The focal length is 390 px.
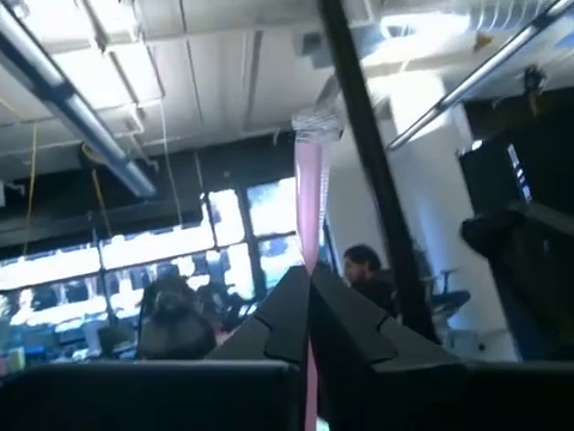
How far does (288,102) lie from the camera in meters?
3.857

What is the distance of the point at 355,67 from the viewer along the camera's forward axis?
2.202 feet

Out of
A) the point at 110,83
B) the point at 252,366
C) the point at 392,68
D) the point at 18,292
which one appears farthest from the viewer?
the point at 18,292

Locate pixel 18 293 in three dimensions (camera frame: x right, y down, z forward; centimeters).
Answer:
(-278.5, 81.3, 387.8)

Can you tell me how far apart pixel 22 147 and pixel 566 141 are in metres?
4.415

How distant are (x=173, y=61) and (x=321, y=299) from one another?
3.186m

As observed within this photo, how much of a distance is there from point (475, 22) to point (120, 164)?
9.808 feet

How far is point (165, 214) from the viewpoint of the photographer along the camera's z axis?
4.115m

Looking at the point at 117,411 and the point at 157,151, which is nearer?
the point at 117,411

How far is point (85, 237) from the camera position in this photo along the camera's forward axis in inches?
158.07

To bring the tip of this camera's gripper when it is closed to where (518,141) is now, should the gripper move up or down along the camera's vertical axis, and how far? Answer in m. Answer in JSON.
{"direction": "up", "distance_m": 0.550}

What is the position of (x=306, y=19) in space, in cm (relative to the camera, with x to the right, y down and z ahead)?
(14.5, -145.7, 289.3)

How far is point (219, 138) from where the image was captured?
412.1 cm

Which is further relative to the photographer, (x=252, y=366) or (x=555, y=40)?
(x=555, y=40)

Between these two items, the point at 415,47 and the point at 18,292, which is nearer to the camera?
the point at 415,47

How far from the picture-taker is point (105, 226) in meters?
4.046

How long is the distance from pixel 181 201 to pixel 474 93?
3.086 meters

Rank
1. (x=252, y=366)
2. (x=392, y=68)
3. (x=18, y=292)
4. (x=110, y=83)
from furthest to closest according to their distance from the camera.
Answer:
(x=18, y=292)
(x=392, y=68)
(x=110, y=83)
(x=252, y=366)

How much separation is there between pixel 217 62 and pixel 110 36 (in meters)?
0.812

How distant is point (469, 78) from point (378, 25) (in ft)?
3.793

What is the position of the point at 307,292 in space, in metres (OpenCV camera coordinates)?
(0.005, 0.017, 0.088)

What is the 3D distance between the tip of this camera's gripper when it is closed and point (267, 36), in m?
3.175

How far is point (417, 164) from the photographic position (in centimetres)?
392.3

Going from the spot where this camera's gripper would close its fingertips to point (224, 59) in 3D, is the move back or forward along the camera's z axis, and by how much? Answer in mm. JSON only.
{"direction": "forward", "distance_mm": 2933}

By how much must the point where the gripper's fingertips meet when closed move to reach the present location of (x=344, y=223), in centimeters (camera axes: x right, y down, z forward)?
(55.7, 5.7, 371.0)

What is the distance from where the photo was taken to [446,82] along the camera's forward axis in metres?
3.706

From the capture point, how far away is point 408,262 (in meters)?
0.611
